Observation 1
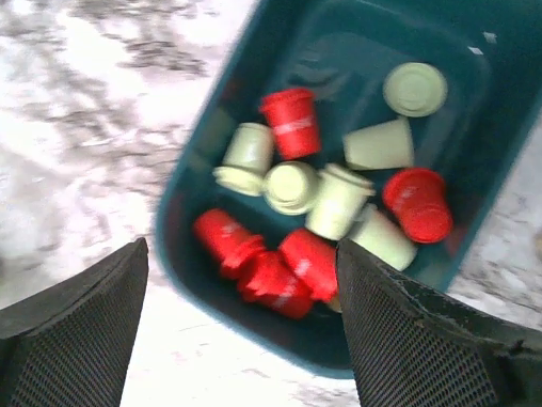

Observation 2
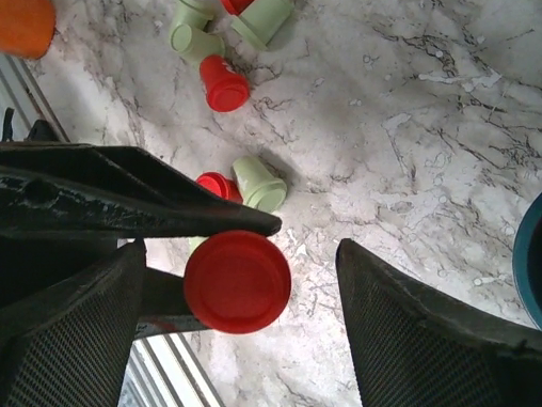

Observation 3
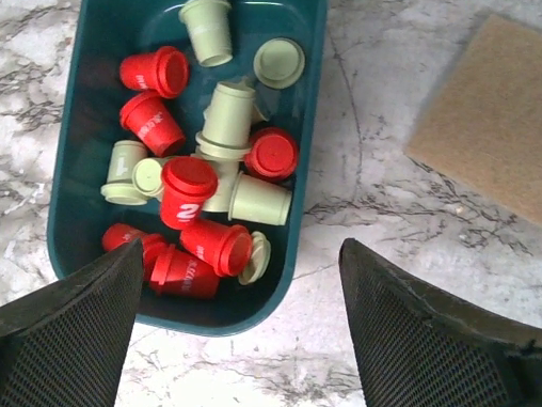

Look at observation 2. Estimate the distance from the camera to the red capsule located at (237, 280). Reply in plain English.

About 13.7cm from the camera.

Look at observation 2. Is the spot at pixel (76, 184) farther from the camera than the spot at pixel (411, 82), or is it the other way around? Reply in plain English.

Probably the spot at pixel (411, 82).

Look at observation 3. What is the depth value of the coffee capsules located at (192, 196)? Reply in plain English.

About 24.9cm from the camera.

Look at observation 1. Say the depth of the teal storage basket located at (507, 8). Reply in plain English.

I'd estimate 24.4cm.

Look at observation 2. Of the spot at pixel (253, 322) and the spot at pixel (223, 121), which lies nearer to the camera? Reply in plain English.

The spot at pixel (253, 322).

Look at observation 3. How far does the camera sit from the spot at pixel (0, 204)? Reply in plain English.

The camera is 35.2cm from the spot at pixel (0, 204).

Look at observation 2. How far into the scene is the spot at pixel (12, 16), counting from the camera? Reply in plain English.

The depth is 44.9cm.

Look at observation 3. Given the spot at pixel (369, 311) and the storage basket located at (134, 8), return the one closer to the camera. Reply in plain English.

The spot at pixel (369, 311) is closer to the camera.

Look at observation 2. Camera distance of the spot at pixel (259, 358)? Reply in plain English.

Approximately 34.3cm.

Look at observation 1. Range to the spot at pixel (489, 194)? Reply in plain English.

About 22.3cm from the camera.

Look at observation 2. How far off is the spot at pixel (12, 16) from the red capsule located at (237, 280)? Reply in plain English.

Roughly 48.0cm.

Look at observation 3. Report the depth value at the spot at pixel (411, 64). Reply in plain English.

I'd estimate 29.0cm.

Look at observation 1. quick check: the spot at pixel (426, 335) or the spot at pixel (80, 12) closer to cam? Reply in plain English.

the spot at pixel (426, 335)

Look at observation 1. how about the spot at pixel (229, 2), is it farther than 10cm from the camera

yes

